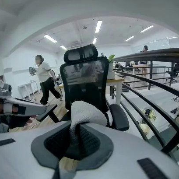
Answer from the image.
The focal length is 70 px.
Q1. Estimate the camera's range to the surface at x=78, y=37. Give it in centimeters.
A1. 427 cm.

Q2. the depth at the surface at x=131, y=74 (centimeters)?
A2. 76 cm.

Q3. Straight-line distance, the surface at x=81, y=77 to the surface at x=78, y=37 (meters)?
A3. 5.32 m.

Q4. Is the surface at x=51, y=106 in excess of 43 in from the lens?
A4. No.

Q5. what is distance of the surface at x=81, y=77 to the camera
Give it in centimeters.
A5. 66 cm.

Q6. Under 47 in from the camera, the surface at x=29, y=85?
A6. No.

